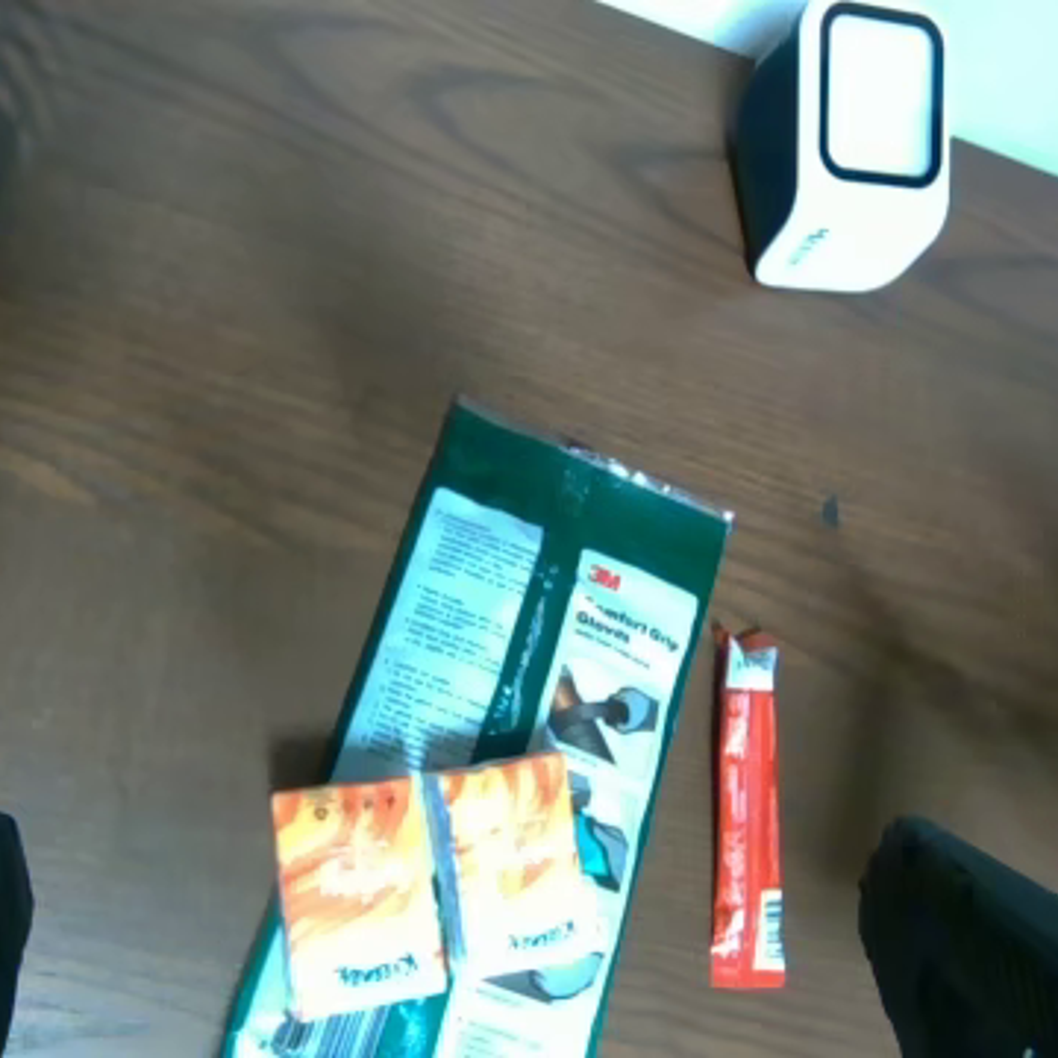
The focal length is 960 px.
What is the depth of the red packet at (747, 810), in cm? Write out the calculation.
True size ≈ 14.7 cm
Edges: (747, 636), (747, 988)
Apparent size = 988 - 636 = 352 px
Distance from the camera = focal length × true size / apparent size = 960 × 14.7 / 352 = 40.1 cm
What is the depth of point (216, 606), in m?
0.39
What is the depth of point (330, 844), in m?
0.33
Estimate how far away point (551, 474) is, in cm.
43.6
